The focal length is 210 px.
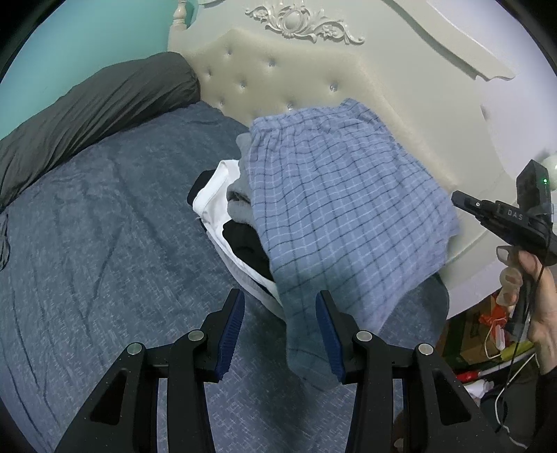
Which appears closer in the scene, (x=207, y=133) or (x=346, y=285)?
(x=346, y=285)

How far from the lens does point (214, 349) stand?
0.07m

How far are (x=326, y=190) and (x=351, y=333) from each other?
125 mm

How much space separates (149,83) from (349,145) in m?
0.72

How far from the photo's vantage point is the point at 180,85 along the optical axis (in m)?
0.56

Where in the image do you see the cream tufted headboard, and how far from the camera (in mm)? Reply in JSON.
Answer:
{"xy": [296, 79], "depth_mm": 428}

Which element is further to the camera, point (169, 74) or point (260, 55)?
point (169, 74)

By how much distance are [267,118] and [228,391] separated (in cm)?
37.3

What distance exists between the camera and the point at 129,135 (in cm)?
52.7

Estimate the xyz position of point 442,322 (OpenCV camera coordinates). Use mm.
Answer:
(392, 204, 377)

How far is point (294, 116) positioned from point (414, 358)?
253 mm

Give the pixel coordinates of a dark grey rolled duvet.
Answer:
[86,114]

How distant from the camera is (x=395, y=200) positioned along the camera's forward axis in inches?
6.50

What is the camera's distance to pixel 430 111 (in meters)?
0.29

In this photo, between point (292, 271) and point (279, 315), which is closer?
point (292, 271)

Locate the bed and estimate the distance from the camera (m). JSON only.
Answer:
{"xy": [104, 244], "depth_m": 0.335}

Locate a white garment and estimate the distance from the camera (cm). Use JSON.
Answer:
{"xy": [212, 205], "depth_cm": 31.8}

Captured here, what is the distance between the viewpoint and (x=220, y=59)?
51.2cm

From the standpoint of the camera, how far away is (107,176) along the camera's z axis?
1.402 ft

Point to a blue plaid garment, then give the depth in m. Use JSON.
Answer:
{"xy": [340, 194], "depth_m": 0.172}

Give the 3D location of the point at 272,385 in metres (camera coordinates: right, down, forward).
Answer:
(-0.011, 0.225, 0.272)

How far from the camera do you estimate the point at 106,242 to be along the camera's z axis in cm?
33.9
